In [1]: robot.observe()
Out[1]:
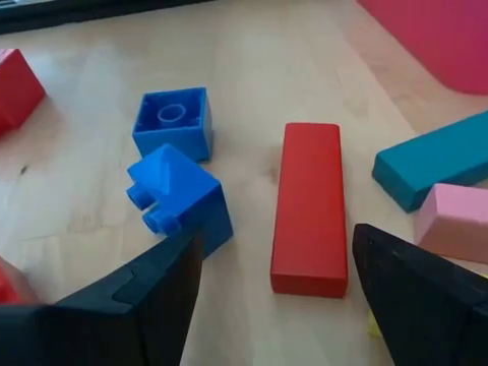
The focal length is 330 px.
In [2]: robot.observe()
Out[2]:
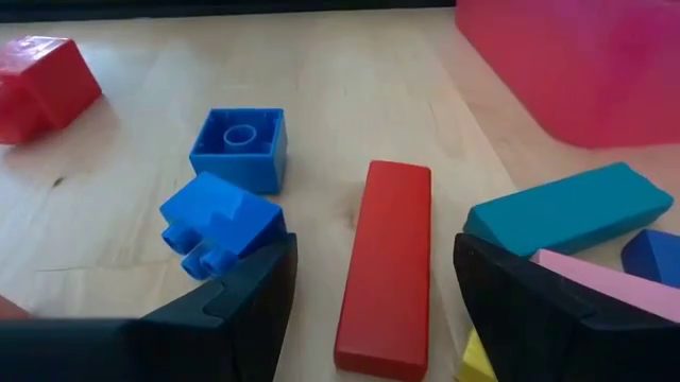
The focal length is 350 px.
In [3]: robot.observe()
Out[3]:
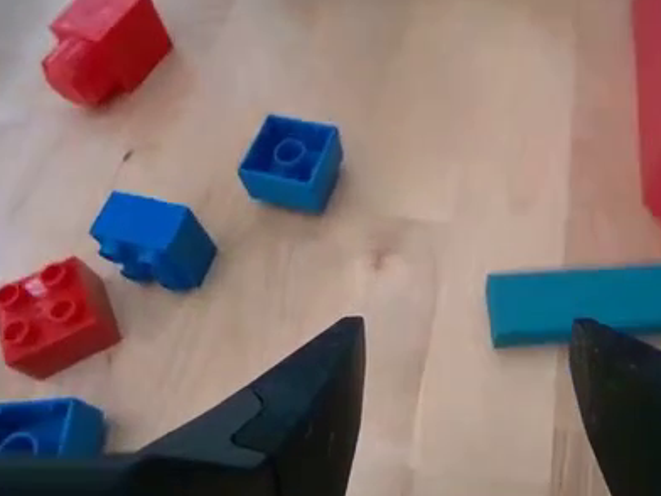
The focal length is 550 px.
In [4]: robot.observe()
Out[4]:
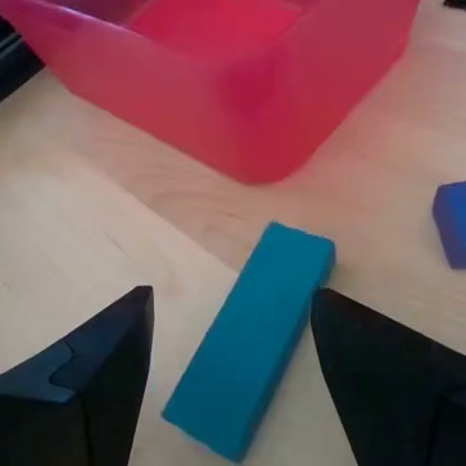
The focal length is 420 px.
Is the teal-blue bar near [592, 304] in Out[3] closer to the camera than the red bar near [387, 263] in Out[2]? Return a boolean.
false
